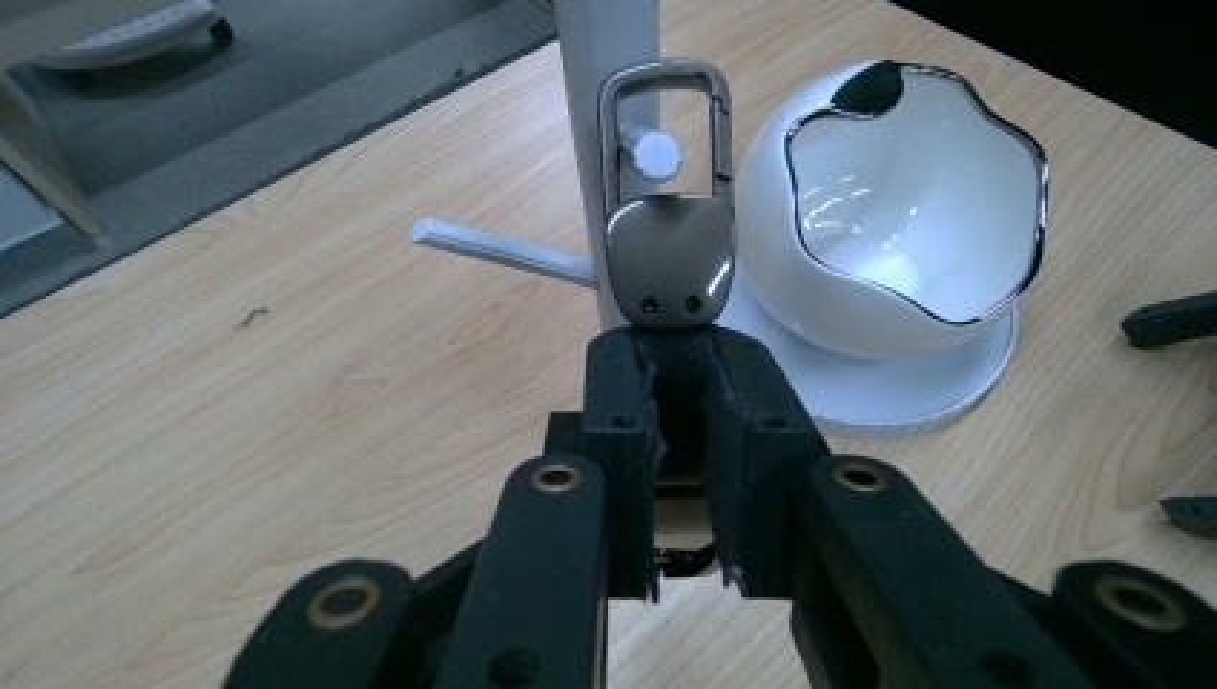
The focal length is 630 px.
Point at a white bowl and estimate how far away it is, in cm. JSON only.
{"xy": [894, 179], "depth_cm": 31.8}
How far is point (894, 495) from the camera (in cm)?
6.8
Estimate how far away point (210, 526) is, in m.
0.288
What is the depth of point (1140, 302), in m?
0.332
